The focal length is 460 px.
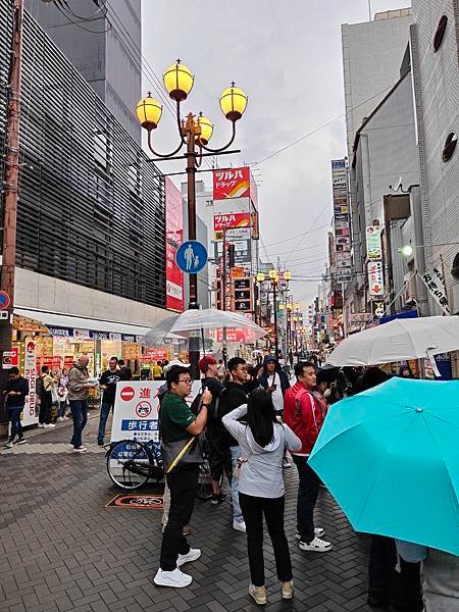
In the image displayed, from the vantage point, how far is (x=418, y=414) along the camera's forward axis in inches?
86.9

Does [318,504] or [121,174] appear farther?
[121,174]

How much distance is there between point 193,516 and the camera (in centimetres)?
620

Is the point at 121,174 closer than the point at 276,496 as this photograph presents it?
No

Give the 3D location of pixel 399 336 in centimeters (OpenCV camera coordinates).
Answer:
(208, 37, 561)

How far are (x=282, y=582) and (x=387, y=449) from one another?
2601 millimetres

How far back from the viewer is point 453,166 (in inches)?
514

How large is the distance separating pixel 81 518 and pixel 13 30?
1202 cm

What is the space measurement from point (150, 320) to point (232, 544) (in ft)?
82.5

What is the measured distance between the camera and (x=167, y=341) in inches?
394

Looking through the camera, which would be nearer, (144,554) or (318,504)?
(144,554)

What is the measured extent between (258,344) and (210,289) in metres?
10.5

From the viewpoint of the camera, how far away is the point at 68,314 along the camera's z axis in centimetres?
1875

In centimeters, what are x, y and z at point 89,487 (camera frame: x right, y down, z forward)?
(-231, 298, 755)

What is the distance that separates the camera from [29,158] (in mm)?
16578

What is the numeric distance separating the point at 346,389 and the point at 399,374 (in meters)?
1.51

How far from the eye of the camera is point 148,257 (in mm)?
29875

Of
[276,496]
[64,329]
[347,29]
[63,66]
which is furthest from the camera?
[347,29]

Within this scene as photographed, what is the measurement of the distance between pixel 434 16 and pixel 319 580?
645 inches

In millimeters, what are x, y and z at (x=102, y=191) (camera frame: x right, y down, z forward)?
(-6336, -5726, 22859)

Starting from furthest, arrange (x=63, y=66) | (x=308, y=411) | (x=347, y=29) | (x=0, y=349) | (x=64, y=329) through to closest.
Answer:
1. (x=347, y=29)
2. (x=63, y=66)
3. (x=64, y=329)
4. (x=0, y=349)
5. (x=308, y=411)

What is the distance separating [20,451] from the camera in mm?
10289

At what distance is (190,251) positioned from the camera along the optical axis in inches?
342
